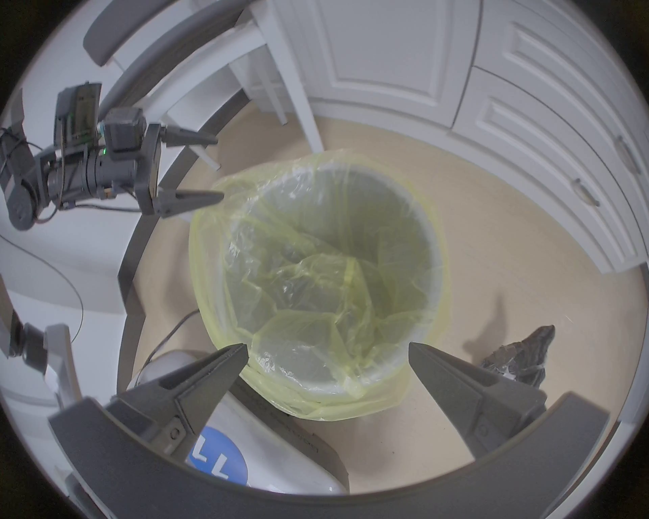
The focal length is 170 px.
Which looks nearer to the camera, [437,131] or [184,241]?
[437,131]

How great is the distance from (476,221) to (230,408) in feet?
1.934

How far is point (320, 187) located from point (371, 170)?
0.061 meters

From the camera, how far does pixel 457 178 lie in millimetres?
375

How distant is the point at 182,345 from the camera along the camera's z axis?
18.02 inches

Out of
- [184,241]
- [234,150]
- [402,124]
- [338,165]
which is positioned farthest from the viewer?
[234,150]

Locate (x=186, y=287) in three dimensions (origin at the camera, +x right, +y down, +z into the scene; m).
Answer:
(-0.473, 0.097, 0.501)

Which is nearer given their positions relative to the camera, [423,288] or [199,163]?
[423,288]

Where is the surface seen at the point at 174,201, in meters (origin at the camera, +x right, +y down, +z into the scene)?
(-0.145, -0.055, 0.133)

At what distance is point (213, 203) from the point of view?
0.168 m

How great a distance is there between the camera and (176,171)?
64.3cm

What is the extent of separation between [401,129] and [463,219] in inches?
12.60

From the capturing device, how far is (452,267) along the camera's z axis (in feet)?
1.106

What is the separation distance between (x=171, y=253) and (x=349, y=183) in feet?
2.442

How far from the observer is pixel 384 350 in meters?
0.134

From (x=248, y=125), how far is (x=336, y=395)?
0.969 m

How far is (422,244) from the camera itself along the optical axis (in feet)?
0.484

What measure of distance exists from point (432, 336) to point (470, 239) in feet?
1.157

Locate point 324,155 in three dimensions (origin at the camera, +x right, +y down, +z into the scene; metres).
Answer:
(0.000, -0.116, 0.179)

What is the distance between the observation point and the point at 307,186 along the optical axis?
194 millimetres

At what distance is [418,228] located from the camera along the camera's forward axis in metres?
0.150

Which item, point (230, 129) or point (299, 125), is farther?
point (230, 129)

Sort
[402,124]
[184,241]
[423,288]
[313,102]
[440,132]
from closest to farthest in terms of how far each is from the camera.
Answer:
[423,288], [440,132], [402,124], [313,102], [184,241]
